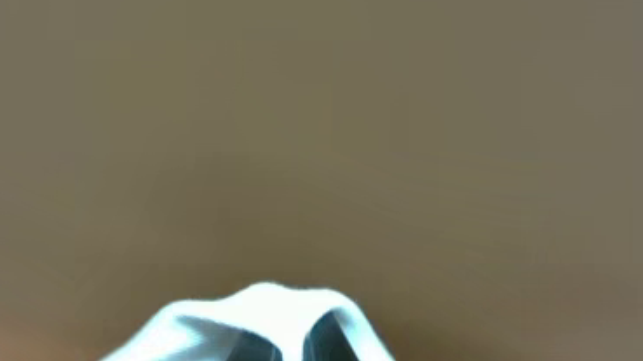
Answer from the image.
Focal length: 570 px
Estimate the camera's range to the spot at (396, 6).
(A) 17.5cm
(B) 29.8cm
B
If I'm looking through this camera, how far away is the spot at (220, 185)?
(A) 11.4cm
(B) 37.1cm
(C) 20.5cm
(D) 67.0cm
B
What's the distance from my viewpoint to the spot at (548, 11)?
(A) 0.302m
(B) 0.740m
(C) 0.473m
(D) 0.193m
A
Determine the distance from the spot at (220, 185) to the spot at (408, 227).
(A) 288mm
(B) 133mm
B
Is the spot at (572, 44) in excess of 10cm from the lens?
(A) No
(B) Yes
B
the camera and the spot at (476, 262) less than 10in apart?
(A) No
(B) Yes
A
